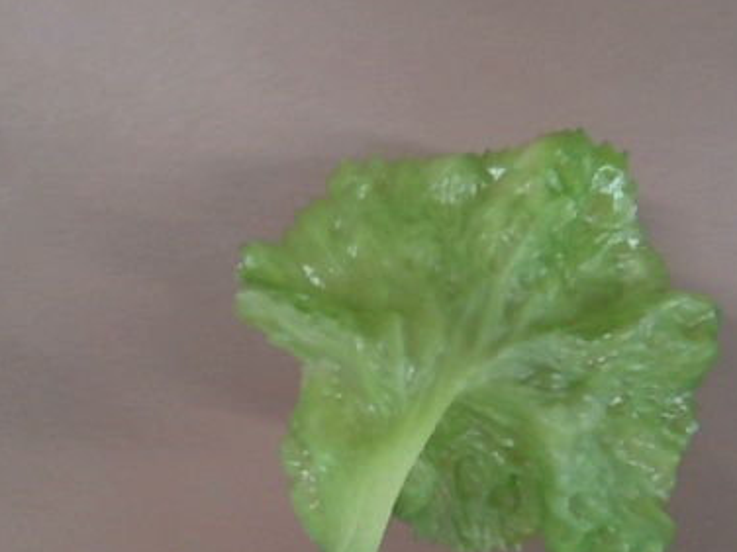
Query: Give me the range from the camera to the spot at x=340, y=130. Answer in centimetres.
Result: ~27.5 cm
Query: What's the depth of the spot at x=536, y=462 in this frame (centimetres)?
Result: ~15.6 cm
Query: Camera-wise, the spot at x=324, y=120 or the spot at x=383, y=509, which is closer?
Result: The spot at x=383, y=509
